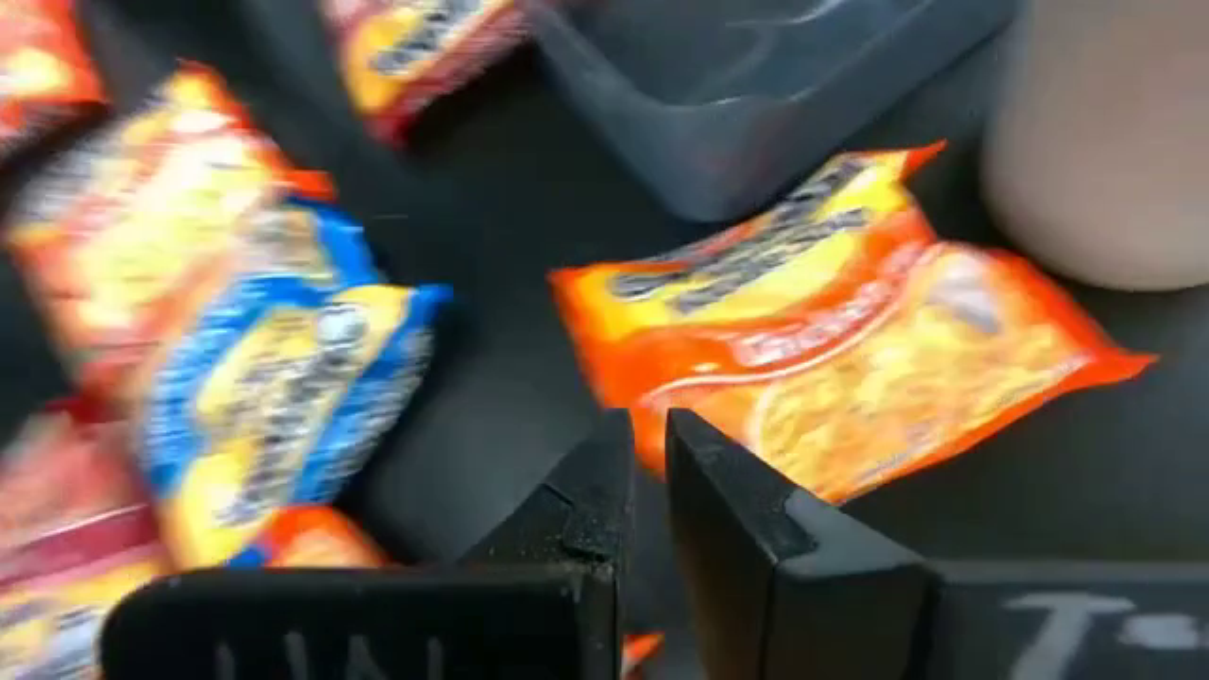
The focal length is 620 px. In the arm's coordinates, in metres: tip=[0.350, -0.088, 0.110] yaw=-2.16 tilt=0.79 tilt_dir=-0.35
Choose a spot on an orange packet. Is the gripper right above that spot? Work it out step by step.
Orange packet: at (852, 331)
Going straight down, the gripper lands at: (711, 515)
Error right in the image ≈ 0.047 m
Error up in the image ≈ 0.046 m
Image right, in the arm's axes = (cos(yaw), sin(yaw)) = (cos(-2.16), sin(-2.16)) = (-0.556, -0.831)
Image up, in the arm's axes = (-sin(yaw), cos(yaw)) = (0.831, -0.556)
Move = error right · image right + error up · image up = 0.047 · (-0.556, -0.831) + 0.046 · (0.831, -0.556) = (0.012, -0.065) m
New position = tip + move = (0.350, -0.088) + (0.012, -0.065) = (0.362, -0.153) m
Length of the move = √(0.012² + (-0.065)²) = 0.066 m
Lined up (within 0.02 m)? 0.066 ≥ 0.02, so no
